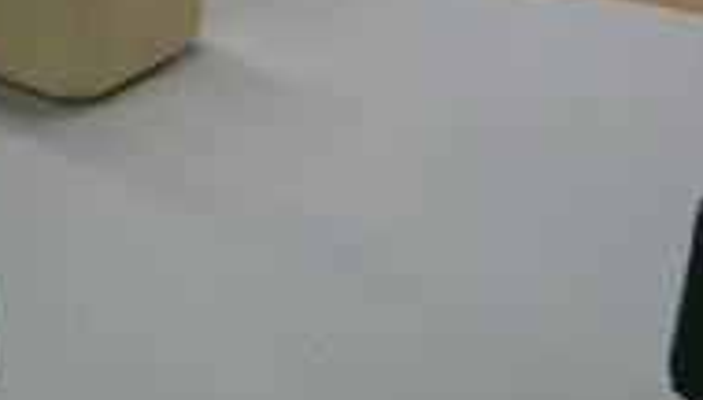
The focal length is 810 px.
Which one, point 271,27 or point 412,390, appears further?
point 271,27

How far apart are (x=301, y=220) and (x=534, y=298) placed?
0.224ft

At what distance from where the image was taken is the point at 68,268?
0.698 feet

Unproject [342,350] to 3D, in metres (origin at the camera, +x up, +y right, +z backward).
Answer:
(-0.036, -0.003, -0.196)

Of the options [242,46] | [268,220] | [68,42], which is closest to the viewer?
[268,220]

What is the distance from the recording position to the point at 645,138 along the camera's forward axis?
0.926 feet

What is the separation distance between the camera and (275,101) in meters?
0.292

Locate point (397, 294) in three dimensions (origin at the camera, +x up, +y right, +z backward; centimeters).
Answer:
(-2.4, 1.1, -21.3)

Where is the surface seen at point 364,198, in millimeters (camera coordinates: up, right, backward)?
(1, 3, -247)

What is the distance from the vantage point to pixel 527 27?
0.354 meters

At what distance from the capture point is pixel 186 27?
305 millimetres

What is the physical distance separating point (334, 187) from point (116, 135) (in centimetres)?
8.0

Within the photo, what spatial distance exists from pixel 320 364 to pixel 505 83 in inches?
6.29

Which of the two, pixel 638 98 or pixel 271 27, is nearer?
pixel 638 98

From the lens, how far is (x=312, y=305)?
207mm

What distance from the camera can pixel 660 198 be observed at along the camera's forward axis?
25.5 centimetres

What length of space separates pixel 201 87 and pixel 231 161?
0.177ft

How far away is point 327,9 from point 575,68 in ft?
0.364

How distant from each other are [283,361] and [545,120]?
0.476 ft

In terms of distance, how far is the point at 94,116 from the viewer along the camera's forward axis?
0.279m

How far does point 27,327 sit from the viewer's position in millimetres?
194

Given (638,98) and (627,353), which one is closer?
(627,353)

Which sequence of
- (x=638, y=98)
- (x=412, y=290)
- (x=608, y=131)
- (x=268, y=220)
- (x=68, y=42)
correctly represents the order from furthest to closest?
1. (x=638, y=98)
2. (x=608, y=131)
3. (x=68, y=42)
4. (x=268, y=220)
5. (x=412, y=290)
